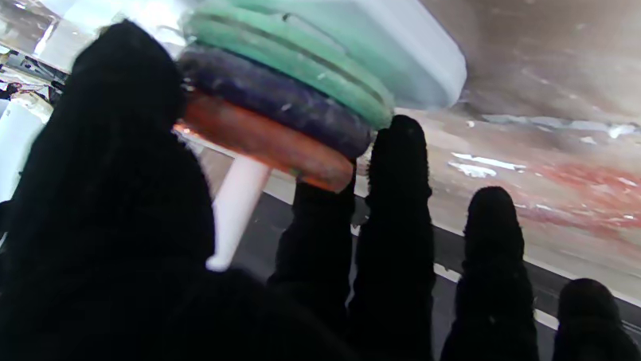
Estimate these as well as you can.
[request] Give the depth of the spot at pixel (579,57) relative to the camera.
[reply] The depth is 0.092 metres.
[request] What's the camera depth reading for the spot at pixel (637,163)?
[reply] I'd say 0.136 metres.
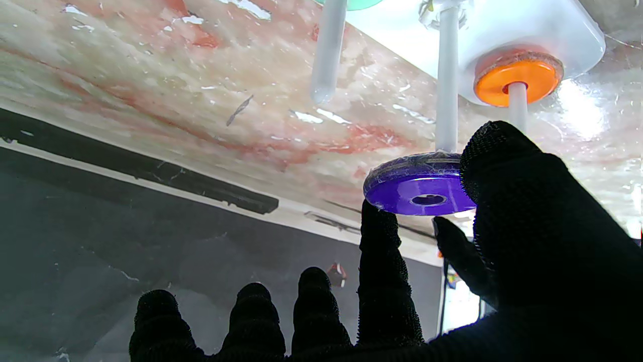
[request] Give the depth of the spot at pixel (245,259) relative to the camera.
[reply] The depth is 0.563 metres.
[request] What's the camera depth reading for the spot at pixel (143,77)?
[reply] I'd say 0.294 metres.
